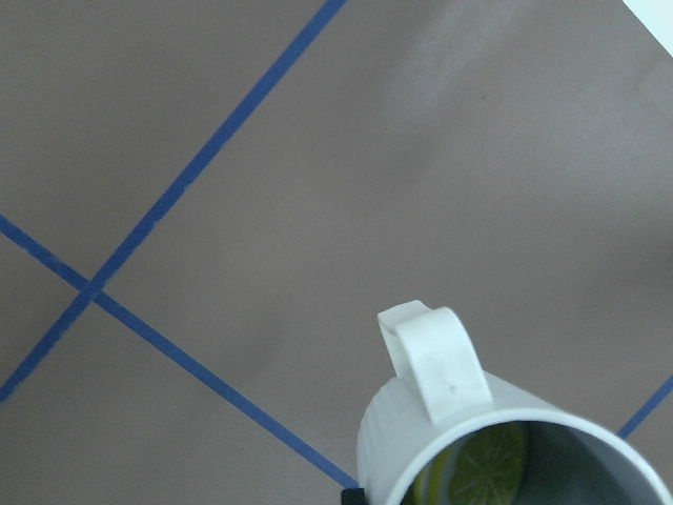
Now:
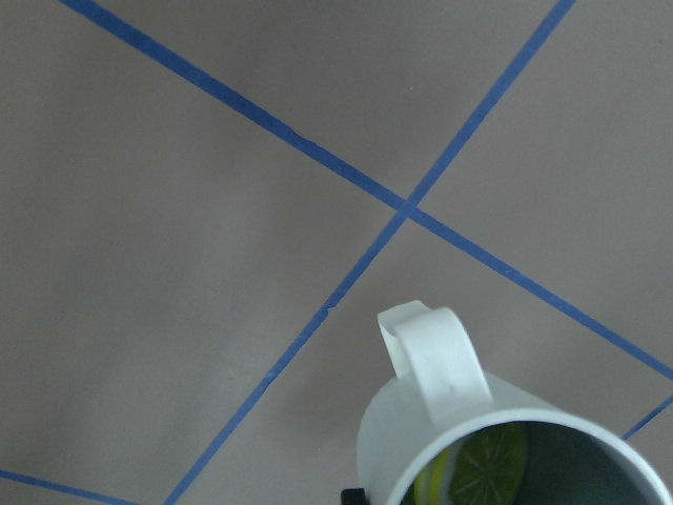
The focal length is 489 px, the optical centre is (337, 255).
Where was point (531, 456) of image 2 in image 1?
moved
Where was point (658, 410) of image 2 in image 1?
out of view
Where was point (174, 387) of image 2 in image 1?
out of view
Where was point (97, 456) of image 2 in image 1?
out of view
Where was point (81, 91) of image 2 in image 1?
[255, 482]
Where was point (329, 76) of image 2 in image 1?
hidden
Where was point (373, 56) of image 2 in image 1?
hidden
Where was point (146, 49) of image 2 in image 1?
[310, 459]
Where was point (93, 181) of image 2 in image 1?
out of view
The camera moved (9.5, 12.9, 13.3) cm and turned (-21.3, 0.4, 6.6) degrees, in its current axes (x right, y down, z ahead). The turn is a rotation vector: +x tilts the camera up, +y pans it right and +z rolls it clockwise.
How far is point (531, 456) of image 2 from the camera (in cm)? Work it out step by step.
Match in image 1: it moved, so can't triangulate
Depth by eye ≈ 17.6 cm
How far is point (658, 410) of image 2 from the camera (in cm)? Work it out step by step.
Match in image 1: out of view, so can't triangulate
Depth by eye ≈ 51.9 cm
